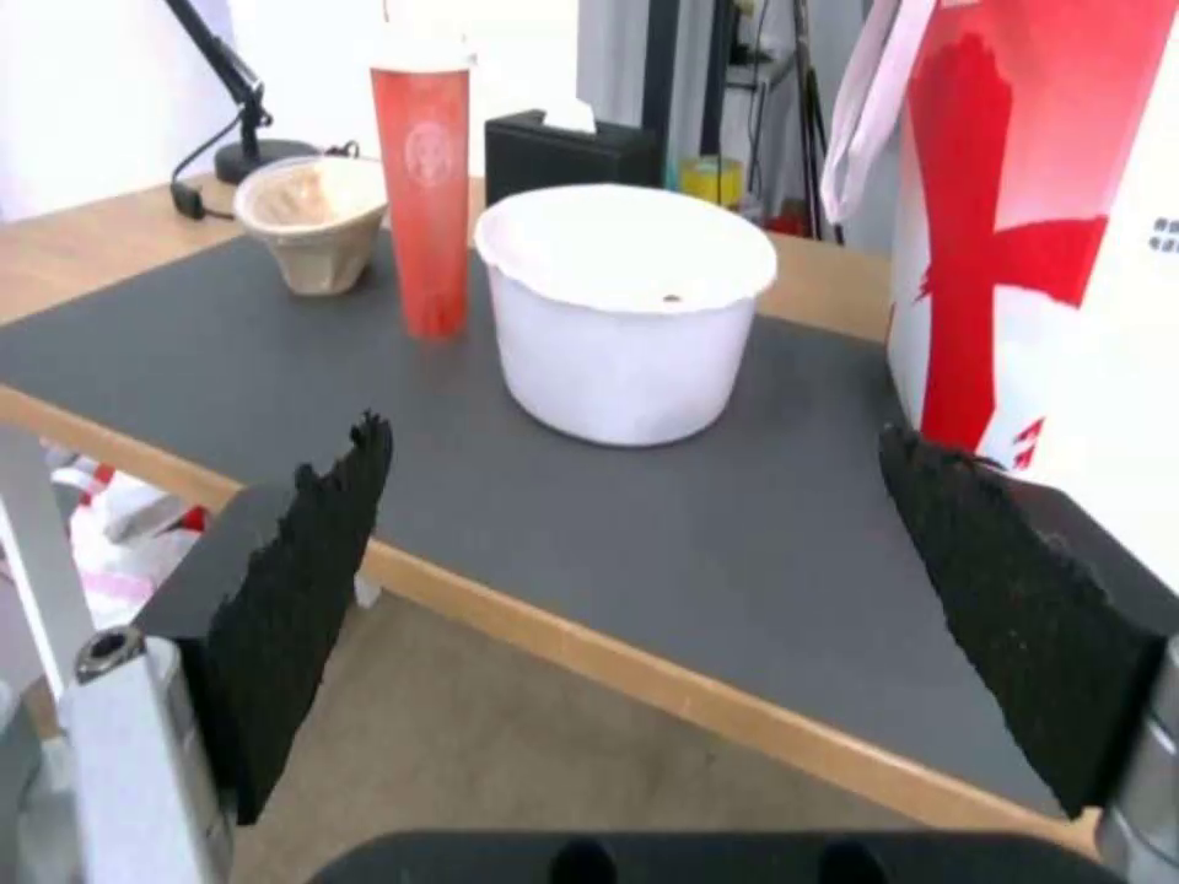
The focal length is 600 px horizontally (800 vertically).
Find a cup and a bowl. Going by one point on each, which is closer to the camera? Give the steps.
Cup: pixel (419, 93), depth: about 45.2 cm
Bowl: pixel (624, 286), depth: about 57.5 cm
Depths: 45.2 < 57.5
Closer to the camera: cup
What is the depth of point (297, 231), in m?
0.526
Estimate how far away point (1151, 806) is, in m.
0.072
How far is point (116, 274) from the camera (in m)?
0.614
